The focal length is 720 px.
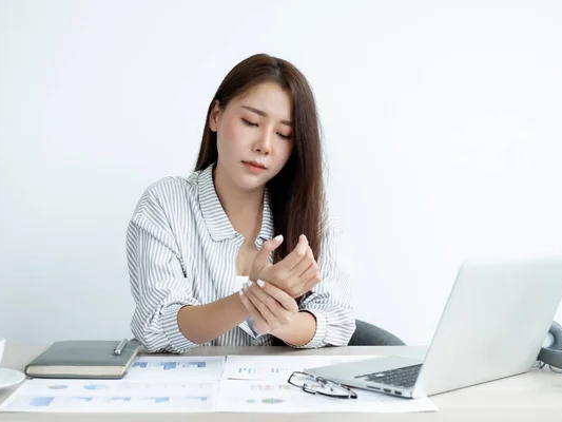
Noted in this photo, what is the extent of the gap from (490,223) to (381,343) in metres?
1.08

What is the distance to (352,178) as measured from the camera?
9.24 ft

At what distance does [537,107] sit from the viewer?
2918 mm

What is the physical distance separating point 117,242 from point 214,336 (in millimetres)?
1201

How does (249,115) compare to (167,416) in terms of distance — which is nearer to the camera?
(167,416)

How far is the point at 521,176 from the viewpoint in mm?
2924

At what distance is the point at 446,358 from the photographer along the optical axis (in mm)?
1174

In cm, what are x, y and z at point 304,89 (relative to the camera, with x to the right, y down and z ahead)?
(6, -33, 194)

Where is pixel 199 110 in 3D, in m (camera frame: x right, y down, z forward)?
(-0.31, -0.38, 2.72)

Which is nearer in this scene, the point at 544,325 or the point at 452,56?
the point at 544,325

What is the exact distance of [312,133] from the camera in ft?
6.32

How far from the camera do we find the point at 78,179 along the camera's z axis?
2661 mm

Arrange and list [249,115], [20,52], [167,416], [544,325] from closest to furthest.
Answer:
[167,416], [544,325], [249,115], [20,52]

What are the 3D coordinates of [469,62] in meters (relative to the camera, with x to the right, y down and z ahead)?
(0.75, -0.59, 2.88)

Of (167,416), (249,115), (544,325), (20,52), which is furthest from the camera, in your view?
(20,52)

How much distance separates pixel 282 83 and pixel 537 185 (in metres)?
1.46

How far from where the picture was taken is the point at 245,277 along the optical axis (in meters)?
1.95

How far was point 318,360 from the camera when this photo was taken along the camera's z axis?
59.7 inches

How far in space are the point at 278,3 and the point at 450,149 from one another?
2.91ft

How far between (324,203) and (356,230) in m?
0.82

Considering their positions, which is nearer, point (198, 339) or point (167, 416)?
point (167, 416)

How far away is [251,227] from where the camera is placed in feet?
6.70

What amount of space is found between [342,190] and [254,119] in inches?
39.3
